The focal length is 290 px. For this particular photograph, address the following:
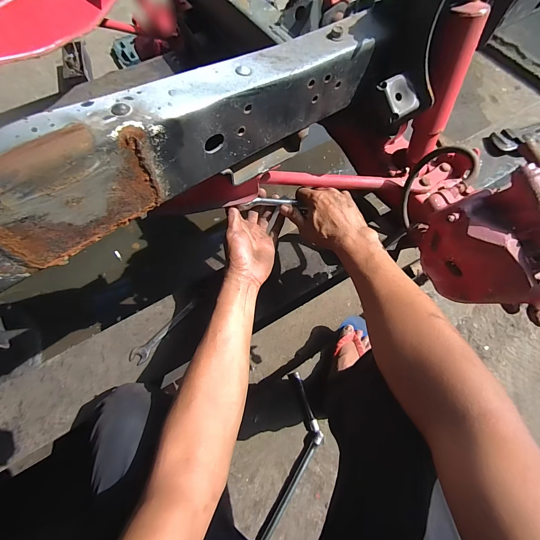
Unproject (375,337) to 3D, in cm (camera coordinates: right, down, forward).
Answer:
(12.2, 7.8, 33.4)

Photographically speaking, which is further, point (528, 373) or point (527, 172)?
point (528, 373)

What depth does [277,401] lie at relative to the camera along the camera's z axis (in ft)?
2.51

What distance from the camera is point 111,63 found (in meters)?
1.26

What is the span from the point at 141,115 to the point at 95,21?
673 millimetres

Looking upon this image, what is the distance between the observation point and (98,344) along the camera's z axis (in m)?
0.52

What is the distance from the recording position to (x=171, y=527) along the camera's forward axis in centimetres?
25.3

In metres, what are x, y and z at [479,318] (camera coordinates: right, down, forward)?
(0.626, 0.144, 0.866)

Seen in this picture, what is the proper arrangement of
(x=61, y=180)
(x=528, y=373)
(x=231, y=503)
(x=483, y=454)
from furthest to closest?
1. (x=528, y=373)
2. (x=231, y=503)
3. (x=61, y=180)
4. (x=483, y=454)

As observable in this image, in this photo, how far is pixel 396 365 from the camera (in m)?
0.30

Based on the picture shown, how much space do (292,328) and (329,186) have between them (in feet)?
1.80

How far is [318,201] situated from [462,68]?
0.798ft

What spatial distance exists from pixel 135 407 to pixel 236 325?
0.17 metres

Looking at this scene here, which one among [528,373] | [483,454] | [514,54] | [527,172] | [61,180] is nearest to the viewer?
[483,454]

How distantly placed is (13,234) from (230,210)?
0.27 m

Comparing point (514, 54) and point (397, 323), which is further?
point (514, 54)

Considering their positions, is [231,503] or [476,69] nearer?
[231,503]

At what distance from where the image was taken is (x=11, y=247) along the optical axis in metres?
0.24

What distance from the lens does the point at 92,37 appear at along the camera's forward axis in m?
1.22

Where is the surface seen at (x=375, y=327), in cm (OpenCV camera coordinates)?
(12.1, 6.6, 33.4)

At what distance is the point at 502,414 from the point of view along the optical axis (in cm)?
22.6

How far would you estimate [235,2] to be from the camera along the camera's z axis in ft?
1.99

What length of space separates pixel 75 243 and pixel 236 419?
0.27 metres
